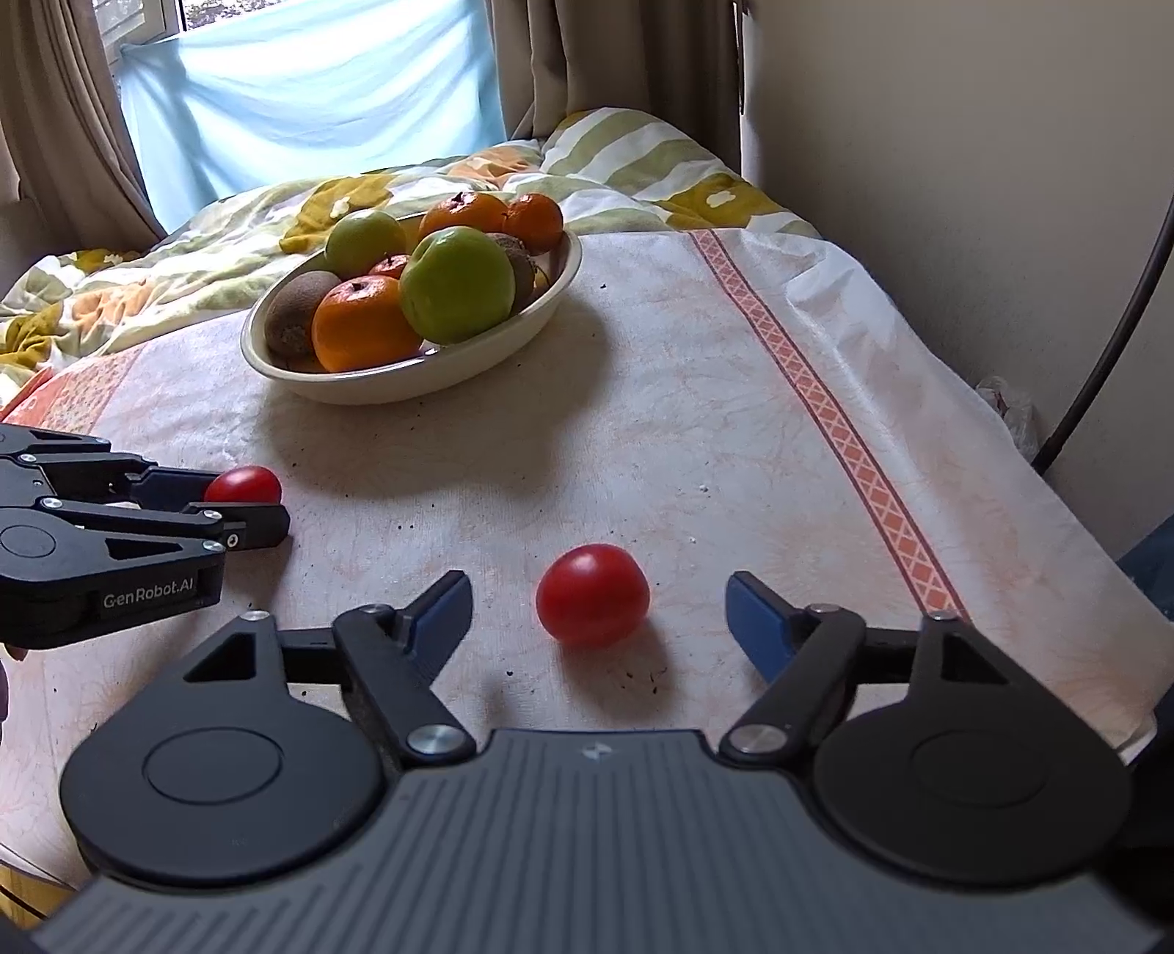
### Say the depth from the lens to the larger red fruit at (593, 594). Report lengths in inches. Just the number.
5.9

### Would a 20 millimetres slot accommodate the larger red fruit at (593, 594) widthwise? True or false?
False

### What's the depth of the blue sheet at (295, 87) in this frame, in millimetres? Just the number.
1104

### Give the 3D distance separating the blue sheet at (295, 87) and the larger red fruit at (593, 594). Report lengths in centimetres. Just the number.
164.4

